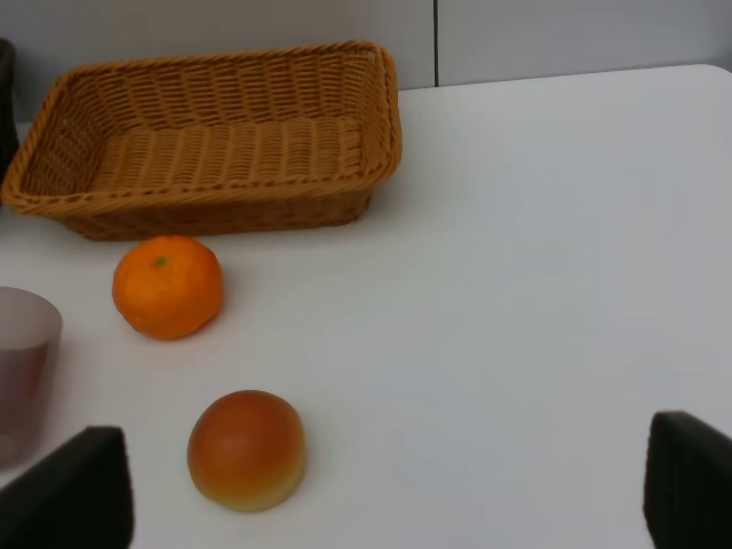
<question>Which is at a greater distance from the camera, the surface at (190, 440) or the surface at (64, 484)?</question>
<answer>the surface at (190, 440)</answer>
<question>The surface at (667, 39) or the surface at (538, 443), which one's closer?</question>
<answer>the surface at (538, 443)</answer>
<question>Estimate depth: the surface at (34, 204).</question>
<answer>around 46.8 cm</answer>
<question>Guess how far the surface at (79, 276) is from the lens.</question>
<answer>around 51.5 cm</answer>
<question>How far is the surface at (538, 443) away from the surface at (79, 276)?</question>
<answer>around 34.6 cm</answer>
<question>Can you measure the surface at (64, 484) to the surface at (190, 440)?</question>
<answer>around 28.9 cm</answer>
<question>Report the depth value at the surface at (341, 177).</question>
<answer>around 46.8 cm</answer>
